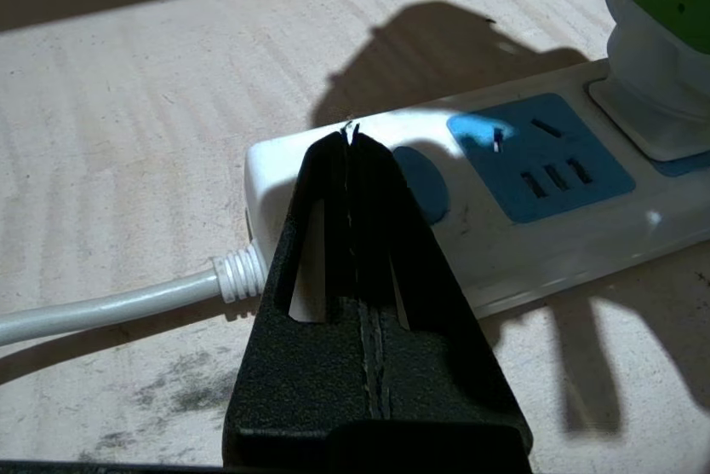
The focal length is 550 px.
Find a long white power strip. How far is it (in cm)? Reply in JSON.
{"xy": [523, 251], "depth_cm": 12.2}
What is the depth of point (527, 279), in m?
0.125
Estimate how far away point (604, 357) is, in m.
0.132
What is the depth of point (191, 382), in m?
0.124
